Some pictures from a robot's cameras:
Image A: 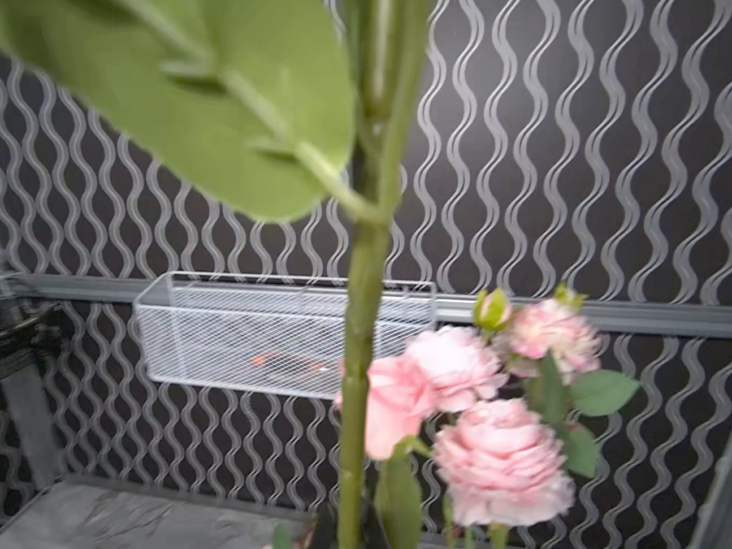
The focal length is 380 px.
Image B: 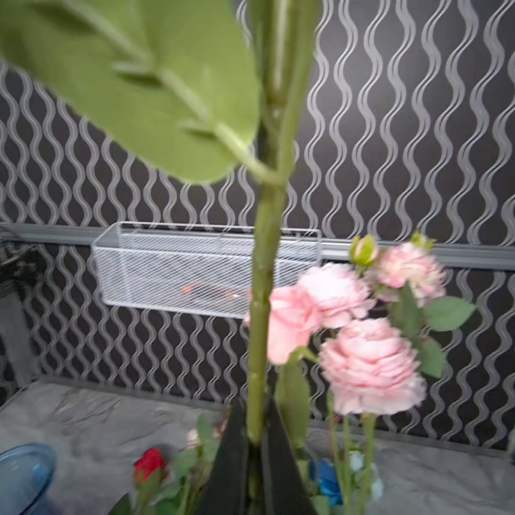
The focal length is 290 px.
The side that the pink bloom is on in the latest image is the right.
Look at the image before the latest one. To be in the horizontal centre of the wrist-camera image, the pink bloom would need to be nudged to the left.
